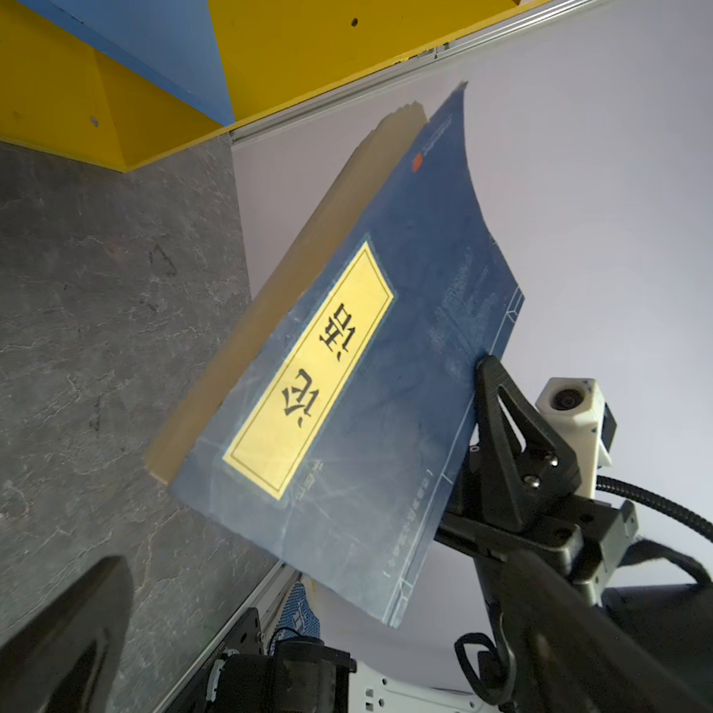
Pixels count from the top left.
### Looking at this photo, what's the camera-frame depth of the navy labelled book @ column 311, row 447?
147 mm

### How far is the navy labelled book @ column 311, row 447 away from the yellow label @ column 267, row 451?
19 mm

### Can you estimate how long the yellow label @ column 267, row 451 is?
91 mm

